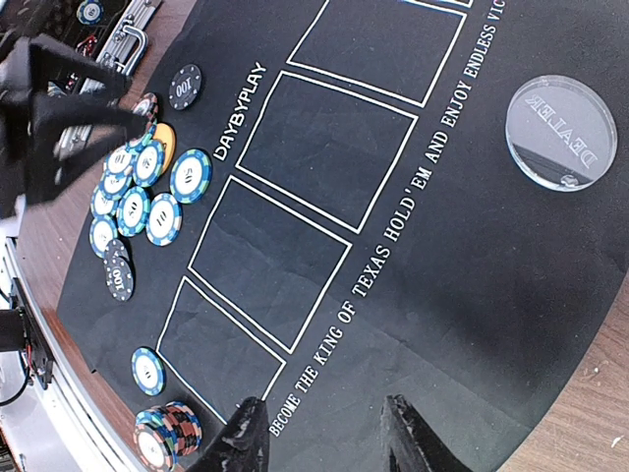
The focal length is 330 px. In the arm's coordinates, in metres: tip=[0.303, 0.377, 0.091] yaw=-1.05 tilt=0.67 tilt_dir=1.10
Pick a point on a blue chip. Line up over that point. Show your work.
Blue chip: at (149, 373)
Spot straight below the gripper: (382, 360)
Offset right in the picture: about -0.182 m
Offset up in the picture: about -0.033 m
Picture right, in the arm's axes = (cos(yaw), sin(yaw)) = (cos(-1.05), sin(-1.05)) = (0.498, -0.867)
Picture up, in the arm's axes = (-sin(yaw), cos(yaw)) = (0.867, 0.498)
Move = offset right * picture right + offset up * picture up = -0.182 * (0.498, -0.867) + (-0.033) * (0.867, 0.498) = (-0.119, 0.141) m
Target = tip + move = (0.303, 0.377) + (-0.119, 0.141) = (0.184, 0.518) m
Length of the move = sqrt((-0.119)^2 + 0.141^2) = 0.185 m
Lined up already (within 0.02 m)? 0.185 >= 0.02, so no
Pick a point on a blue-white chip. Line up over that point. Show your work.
Blue-white chip: at (191, 176)
Spot straight below the gripper: (382, 360)
Offset right in the picture: about -0.130 m
Offset up in the picture: about 0.115 m
Picture right, in the arm's axes = (cos(yaw), sin(yaw)) = (cos(-1.05), sin(-1.05)) = (0.498, -0.867)
Picture up, in the arm's axes = (-sin(yaw), cos(yaw)) = (0.867, 0.498)
Move = offset right * picture right + offset up * picture up = -0.130 * (0.498, -0.867) + 0.115 * (0.867, 0.498) = (0.035, 0.170) m
Target = tip + move = (0.303, 0.377) + (0.035, 0.170) = (0.338, 0.547) m
Length of the move = sqrt(0.035^2 + 0.170^2) = 0.174 m
Lined up already (within 0.02 m)? 0.174 >= 0.02, so no
